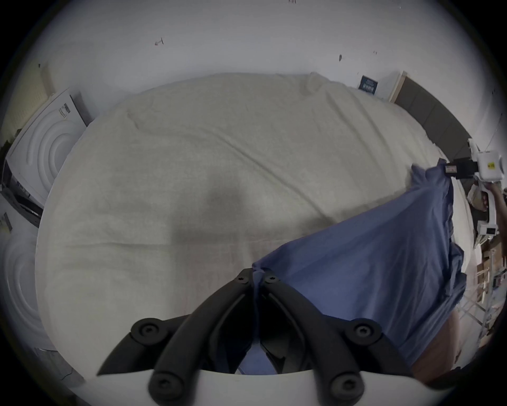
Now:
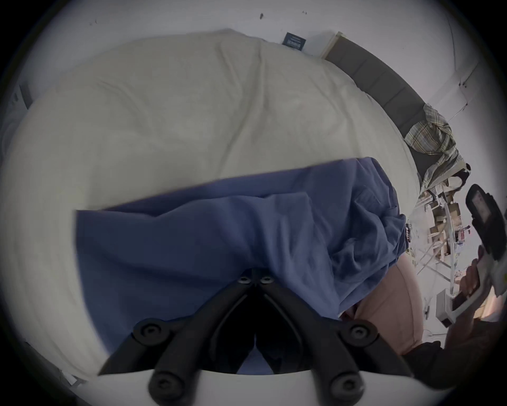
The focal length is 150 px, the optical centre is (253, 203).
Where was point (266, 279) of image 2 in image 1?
on the gripper
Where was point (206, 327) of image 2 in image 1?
on the gripper
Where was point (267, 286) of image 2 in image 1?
on the gripper
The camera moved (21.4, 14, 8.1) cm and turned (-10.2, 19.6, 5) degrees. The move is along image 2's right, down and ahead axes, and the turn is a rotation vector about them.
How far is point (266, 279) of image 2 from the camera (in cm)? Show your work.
In image 1: it moves with the camera, so can't triangulate
Depth: about 8.8 cm
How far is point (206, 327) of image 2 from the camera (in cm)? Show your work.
In image 1: it moves with the camera, so can't triangulate
Depth: about 4.7 cm
